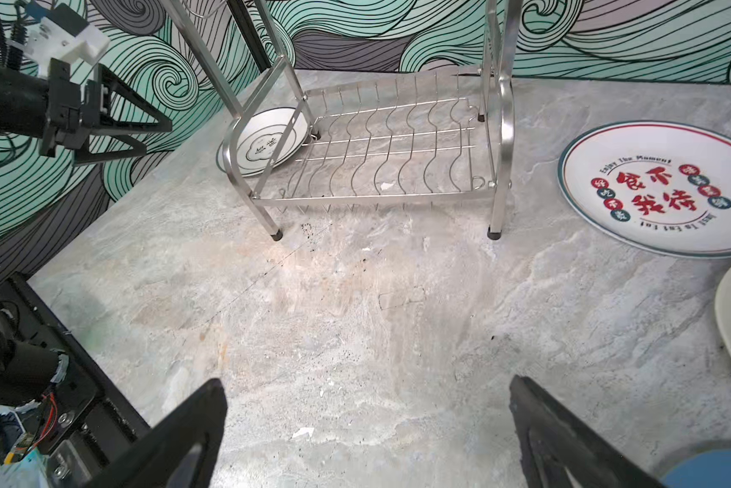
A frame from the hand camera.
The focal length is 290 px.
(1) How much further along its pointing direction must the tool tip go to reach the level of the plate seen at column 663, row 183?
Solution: ~260 millimetres
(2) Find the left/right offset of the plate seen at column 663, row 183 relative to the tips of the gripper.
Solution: right: 356 millimetres
